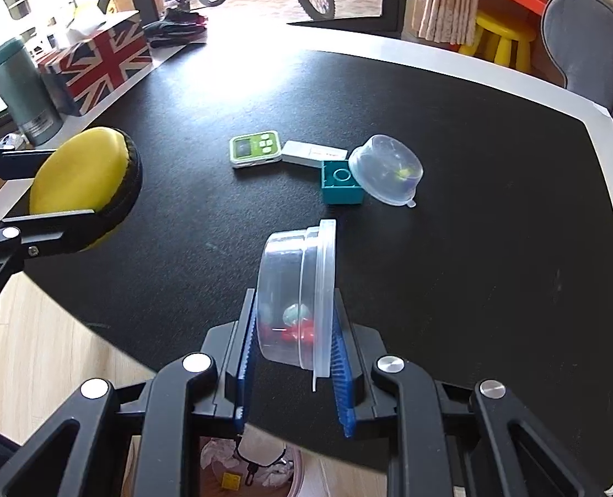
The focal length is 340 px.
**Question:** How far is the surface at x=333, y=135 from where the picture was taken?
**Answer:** Approx. 318 mm

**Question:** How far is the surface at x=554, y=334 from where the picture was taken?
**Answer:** Approx. 195 mm

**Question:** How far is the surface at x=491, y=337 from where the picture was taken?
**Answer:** Approx. 201 mm

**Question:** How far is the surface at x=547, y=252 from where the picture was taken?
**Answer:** Approx. 232 mm

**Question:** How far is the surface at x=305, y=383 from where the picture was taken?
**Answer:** Approx. 195 mm

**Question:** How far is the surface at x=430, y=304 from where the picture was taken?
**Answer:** Approx. 219 mm

